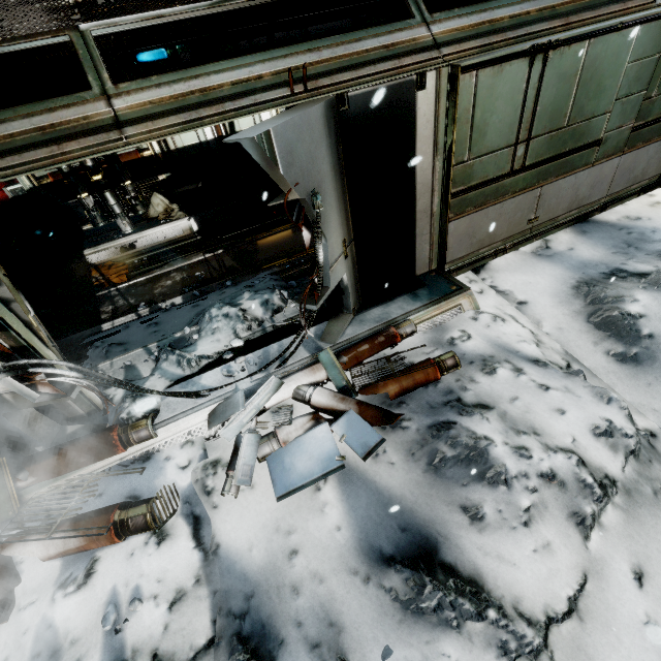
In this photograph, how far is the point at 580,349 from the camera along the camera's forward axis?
451cm

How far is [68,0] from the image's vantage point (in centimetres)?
385

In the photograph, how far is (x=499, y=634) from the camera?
7.67ft

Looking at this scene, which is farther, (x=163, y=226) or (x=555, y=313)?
(x=163, y=226)

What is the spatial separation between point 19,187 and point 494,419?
1383cm

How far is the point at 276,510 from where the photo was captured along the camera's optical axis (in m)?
3.46

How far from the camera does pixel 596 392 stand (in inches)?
133

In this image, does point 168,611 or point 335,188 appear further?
point 335,188

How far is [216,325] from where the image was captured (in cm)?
508

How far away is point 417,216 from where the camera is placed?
188 inches

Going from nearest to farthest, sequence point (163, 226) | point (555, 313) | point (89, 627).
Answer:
point (89, 627) < point (555, 313) < point (163, 226)

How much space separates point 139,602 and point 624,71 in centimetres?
853

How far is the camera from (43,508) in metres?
3.49

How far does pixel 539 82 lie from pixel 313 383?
481 cm

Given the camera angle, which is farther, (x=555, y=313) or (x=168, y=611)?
(x=555, y=313)

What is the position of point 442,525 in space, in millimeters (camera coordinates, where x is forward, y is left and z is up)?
(3000, -1017, -1767)

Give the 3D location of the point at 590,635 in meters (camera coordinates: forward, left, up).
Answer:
(2.49, -1.96, -2.30)

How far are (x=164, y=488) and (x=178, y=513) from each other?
31cm

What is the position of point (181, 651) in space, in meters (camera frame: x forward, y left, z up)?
(2.70, 1.22, -2.62)

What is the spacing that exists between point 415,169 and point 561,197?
309 cm

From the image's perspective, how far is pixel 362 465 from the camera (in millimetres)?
3627

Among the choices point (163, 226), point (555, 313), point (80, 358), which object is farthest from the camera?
point (163, 226)

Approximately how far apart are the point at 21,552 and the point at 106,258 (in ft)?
25.1
